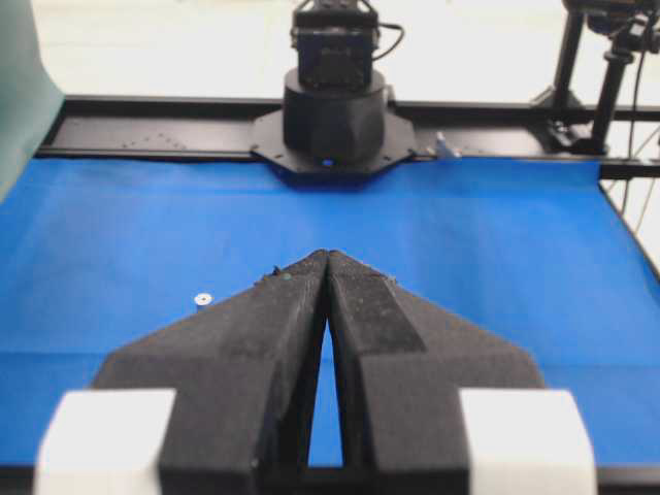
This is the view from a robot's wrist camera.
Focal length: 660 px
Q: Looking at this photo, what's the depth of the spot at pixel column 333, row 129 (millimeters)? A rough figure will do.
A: 678 mm
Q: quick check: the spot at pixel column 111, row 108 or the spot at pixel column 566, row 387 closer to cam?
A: the spot at pixel column 566, row 387
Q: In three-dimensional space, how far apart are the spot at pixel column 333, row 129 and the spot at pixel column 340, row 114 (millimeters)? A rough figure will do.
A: 17 mm
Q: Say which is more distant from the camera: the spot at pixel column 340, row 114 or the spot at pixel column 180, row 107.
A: the spot at pixel column 180, row 107
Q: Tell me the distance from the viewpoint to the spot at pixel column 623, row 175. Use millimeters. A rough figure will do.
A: 729 mm
